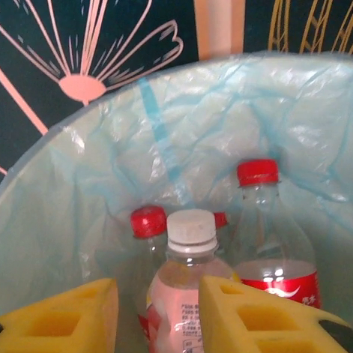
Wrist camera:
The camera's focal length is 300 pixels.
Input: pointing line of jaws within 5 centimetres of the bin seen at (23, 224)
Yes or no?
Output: no
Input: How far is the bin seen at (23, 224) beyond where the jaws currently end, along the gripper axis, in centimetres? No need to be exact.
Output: 7 centimetres
